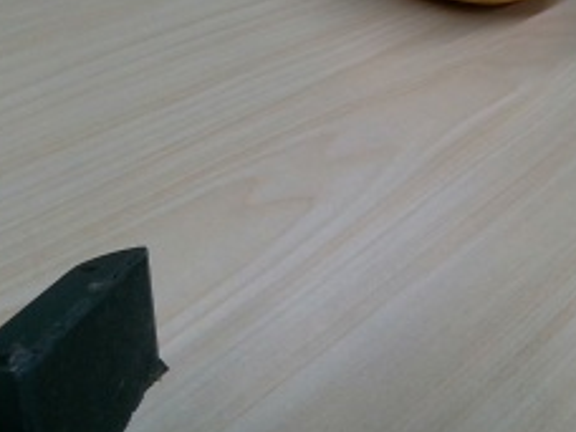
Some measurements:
<question>I wonder if the point at 438,173 is further away from the camera than the point at 271,334.</question>
<answer>Yes</answer>
<question>Check: the point at 339,428 nearer than 200 millimetres to camera?</question>
<answer>Yes</answer>
<question>Say the depth of the point at 349,258. Report lengths in millimeters. Tell me briefly.</question>
<answer>It's about 175 millimetres away.</answer>
<question>Is the point at 140,362 farther from the camera than the point at 453,276, or is it the other way around? Tell me briefly.</question>
<answer>the point at 453,276</answer>
<question>Distance of the point at 223,11 from the lens? Report lengths in millimeters. Tell me briefly.</question>
<answer>About 292 millimetres from the camera.</answer>
